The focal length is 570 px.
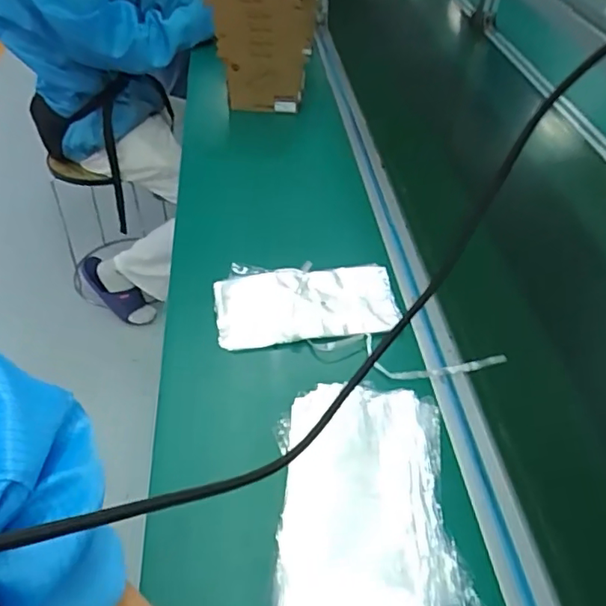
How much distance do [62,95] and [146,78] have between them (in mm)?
267

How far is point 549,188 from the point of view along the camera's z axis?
1.782 m

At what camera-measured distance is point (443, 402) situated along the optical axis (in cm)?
62.1

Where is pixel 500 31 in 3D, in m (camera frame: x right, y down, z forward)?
(0.588, -0.805, 1.678)

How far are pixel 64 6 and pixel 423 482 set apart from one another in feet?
3.831

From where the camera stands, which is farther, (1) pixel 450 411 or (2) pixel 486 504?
(1) pixel 450 411

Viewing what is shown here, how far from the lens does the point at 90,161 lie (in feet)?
4.799

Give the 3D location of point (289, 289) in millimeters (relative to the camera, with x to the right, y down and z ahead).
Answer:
(-17, -17, 713)

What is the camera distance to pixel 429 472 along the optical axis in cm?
55.0

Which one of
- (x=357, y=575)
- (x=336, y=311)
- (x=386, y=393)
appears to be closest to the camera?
(x=357, y=575)

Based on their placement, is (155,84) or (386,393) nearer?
(386,393)

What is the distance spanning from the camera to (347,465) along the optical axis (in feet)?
1.774

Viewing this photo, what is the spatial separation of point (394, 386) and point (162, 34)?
991mm

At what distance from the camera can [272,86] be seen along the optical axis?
1.078 m

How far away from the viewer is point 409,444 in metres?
0.561

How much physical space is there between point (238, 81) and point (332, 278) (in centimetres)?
54.6

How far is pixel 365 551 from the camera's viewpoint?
1.585 feet

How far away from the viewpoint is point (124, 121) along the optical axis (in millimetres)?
1500

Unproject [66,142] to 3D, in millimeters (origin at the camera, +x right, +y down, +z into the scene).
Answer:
(-605, -410, 1443)

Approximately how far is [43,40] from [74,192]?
1.578 ft

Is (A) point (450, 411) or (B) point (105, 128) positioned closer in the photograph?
(A) point (450, 411)

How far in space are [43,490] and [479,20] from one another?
5.843 feet

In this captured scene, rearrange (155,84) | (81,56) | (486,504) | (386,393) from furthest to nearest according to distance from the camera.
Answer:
(155,84) → (81,56) → (386,393) → (486,504)
